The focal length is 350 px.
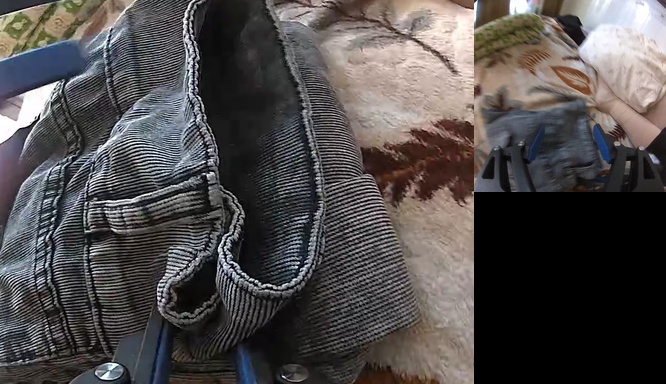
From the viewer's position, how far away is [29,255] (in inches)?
5.20

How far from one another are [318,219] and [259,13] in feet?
0.29

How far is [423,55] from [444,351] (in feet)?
0.44

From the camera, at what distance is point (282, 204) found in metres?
0.10

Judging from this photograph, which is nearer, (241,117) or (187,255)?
(187,255)

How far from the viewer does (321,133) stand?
117 millimetres

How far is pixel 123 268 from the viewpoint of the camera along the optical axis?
11.5 centimetres

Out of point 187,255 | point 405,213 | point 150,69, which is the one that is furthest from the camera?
point 150,69

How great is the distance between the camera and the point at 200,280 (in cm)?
9.8

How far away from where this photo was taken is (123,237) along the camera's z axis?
114mm

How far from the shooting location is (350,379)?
10.3 cm

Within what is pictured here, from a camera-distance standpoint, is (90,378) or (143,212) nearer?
(90,378)

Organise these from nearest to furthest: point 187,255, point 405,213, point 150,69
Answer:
1. point 187,255
2. point 405,213
3. point 150,69

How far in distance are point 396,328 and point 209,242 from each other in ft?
0.21

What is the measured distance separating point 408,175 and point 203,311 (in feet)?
0.31

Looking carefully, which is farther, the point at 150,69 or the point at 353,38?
the point at 353,38

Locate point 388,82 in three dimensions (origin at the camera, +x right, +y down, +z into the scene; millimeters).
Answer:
(73, -53, 149)

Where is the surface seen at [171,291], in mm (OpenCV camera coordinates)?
(-18, 29, 96)

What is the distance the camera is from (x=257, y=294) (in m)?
0.09

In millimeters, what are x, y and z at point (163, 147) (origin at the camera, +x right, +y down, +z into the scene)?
(-25, -15, 116)

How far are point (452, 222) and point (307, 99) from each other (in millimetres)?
70

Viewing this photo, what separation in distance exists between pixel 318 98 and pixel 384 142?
3.7 centimetres

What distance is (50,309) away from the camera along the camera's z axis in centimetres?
11.7
